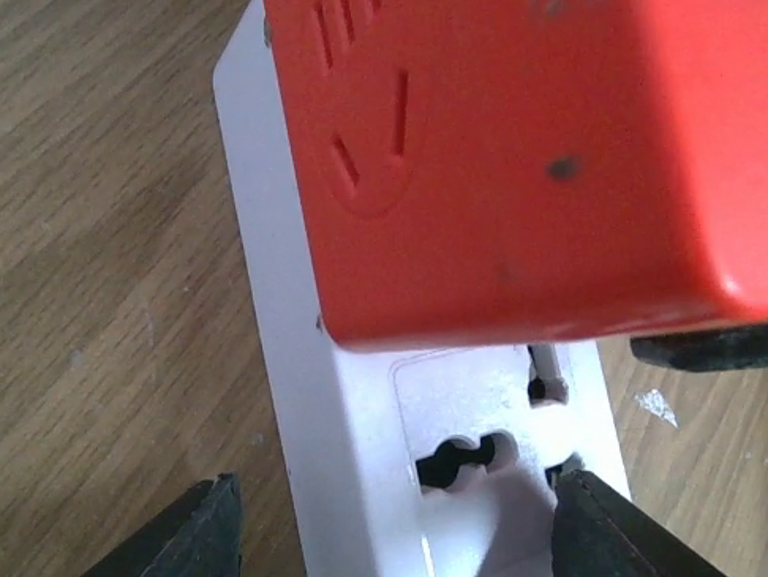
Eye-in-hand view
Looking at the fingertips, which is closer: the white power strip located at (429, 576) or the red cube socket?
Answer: My pick is the white power strip.
